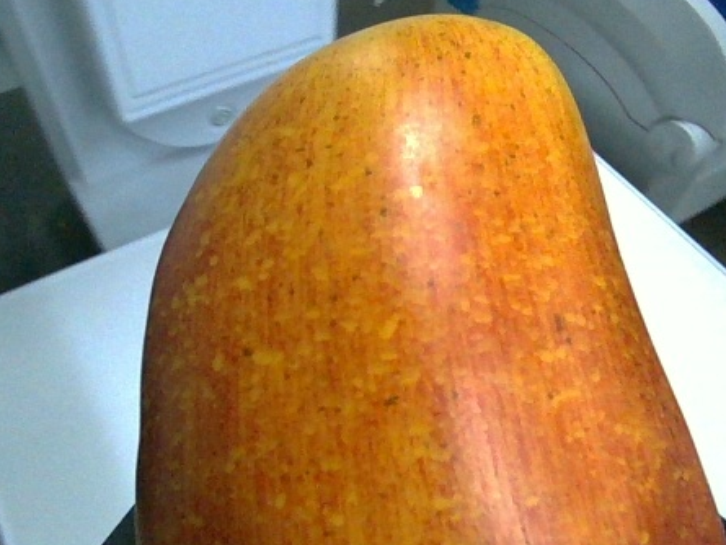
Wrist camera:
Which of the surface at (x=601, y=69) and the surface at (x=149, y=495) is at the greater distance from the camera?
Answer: My answer is the surface at (x=601, y=69).
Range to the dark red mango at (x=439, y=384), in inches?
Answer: Around 2.2 inches.
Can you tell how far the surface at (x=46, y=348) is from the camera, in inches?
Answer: It's roughly 11.6 inches from the lens.
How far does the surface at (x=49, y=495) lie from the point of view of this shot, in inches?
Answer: The surface at (x=49, y=495) sits about 9.9 inches away.
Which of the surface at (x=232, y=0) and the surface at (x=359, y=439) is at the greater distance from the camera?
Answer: The more distant is the surface at (x=232, y=0).
